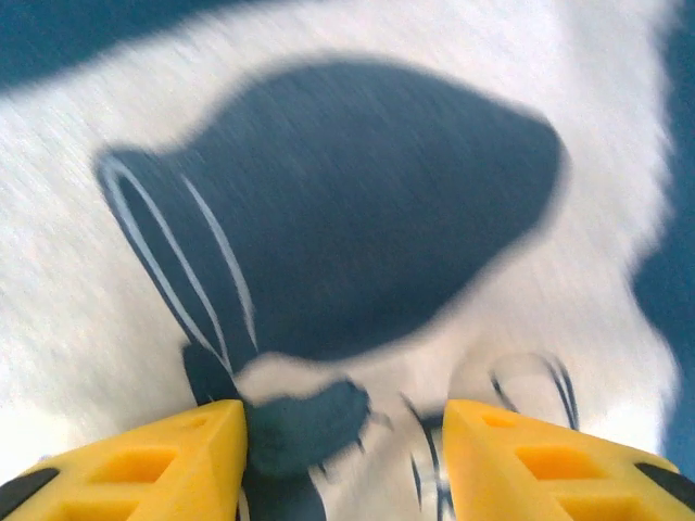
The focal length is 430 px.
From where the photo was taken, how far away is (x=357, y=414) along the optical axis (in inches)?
3.85

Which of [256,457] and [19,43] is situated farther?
[256,457]

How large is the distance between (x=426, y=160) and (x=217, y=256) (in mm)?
48

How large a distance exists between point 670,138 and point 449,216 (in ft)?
0.184

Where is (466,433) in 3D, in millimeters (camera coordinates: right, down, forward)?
(23, 32, 79)

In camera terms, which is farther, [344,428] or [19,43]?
[344,428]

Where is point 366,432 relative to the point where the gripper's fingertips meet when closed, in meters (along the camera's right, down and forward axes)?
(0.005, 0.004, 0.006)

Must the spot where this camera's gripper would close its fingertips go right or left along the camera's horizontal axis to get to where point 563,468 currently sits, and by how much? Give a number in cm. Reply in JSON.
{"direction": "right", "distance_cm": 3.7}

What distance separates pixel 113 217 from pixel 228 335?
34 mm

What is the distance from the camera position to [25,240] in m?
0.086

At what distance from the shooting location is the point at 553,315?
10.4cm

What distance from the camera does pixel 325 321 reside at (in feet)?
0.310

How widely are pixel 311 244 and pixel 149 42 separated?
0.160ft

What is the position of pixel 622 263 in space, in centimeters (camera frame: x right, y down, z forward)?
(6.9, 0.0, 10.3)

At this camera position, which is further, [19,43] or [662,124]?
[662,124]

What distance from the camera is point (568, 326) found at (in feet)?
0.346

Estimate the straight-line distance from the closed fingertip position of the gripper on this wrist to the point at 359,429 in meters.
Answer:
0.007

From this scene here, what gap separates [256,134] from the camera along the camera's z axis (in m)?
0.085

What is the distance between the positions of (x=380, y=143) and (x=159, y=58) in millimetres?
45

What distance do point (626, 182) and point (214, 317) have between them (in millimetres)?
100

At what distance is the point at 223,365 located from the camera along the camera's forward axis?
96 millimetres

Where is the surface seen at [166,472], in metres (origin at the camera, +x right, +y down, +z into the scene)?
(-0.026, 0.031, 0.063)

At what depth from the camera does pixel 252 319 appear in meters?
0.093

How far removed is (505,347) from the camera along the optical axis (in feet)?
0.341
